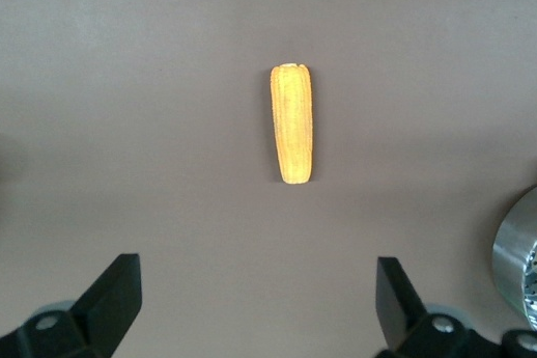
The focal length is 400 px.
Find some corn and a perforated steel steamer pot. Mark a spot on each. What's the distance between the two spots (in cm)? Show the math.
Corn: pixel (293, 124), depth: about 50.5 cm
Perforated steel steamer pot: pixel (524, 245), depth: about 51.0 cm
Gap across the image: about 33.4 cm
Depth gap = 51.0 - 50.5 = 0.5 cm
Distance = sqrt(gap across the image^2 + depth gap^2) = sqrt(33.4^2 + 0.5^2) = 33.4 cm
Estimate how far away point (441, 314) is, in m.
0.109
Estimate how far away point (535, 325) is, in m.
0.527
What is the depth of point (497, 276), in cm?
56.6
